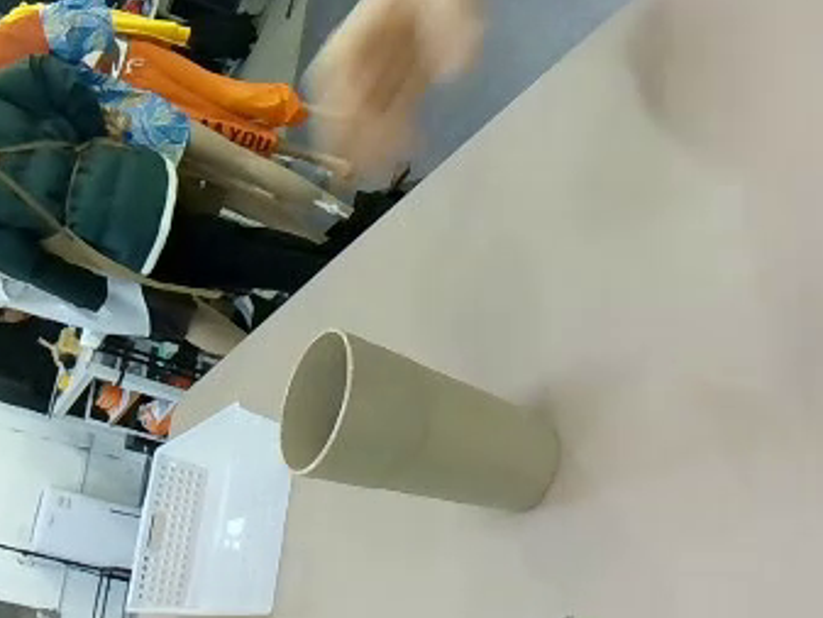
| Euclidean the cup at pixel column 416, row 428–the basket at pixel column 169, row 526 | 62.5 cm. |
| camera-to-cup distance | 48.0 cm. |
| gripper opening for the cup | 7.2 cm. |
